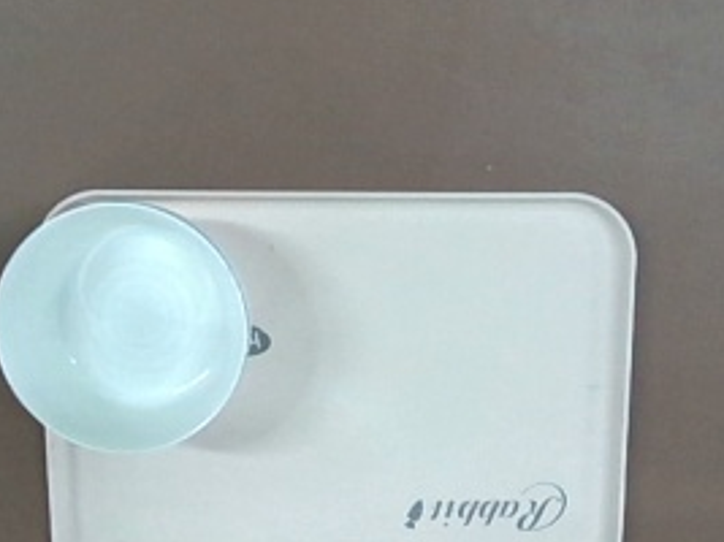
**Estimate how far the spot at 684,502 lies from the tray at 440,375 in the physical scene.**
around 15.2 cm

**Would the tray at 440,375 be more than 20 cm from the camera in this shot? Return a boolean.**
true

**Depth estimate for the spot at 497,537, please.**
around 56.3 cm

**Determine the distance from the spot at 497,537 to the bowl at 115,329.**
around 23.2 cm

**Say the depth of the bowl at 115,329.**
around 53.4 cm

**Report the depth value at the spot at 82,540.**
around 56.6 cm

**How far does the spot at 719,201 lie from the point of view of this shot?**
around 54.2 cm

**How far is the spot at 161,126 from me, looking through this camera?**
around 54.1 cm

